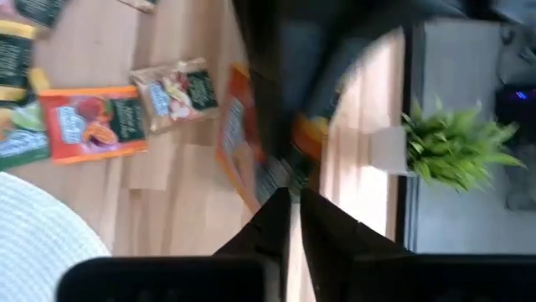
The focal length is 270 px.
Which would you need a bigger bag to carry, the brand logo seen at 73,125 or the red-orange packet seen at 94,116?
the red-orange packet
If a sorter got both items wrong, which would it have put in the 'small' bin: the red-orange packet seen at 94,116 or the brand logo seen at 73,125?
the red-orange packet
